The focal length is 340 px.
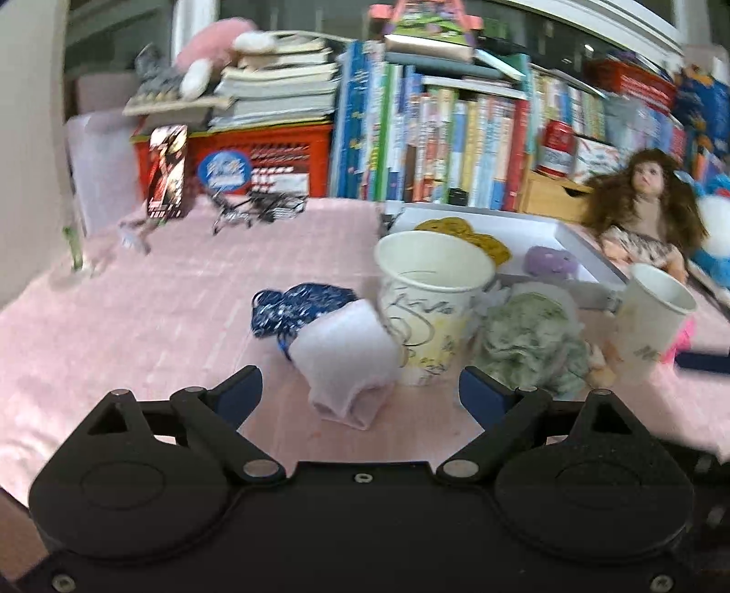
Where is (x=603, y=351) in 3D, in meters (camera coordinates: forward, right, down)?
(0.254, 0.222, 0.058)

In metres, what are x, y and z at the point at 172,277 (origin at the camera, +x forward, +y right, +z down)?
(0.342, -0.215, -0.012)

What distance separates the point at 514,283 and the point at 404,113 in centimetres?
40.1

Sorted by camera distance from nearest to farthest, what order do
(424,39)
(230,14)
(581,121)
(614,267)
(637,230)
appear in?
(614,267) → (637,230) → (424,39) → (581,121) → (230,14)

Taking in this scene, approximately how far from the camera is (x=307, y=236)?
450 mm

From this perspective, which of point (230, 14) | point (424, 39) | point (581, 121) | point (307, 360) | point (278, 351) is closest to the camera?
point (307, 360)

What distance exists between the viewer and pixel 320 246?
1.393 feet

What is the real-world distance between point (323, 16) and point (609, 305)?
2.889 ft

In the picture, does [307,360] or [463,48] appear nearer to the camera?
[307,360]

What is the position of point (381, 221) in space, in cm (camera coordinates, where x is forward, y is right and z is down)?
(42.3, 2.3, -8.3)

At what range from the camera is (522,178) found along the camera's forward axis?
593mm

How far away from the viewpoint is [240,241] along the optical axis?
1.409 feet

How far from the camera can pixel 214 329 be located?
273mm

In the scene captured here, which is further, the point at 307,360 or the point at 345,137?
the point at 345,137

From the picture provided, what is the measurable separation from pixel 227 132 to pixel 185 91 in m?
0.11

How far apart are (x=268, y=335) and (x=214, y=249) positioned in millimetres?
197

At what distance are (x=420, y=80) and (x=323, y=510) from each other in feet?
2.08

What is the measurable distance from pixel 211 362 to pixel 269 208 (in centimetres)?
32.6

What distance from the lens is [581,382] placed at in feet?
0.68

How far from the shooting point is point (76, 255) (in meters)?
0.28

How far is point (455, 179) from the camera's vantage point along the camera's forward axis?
25.07 inches

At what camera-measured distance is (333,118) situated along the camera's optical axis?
53.5 centimetres

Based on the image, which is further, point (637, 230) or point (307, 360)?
point (637, 230)
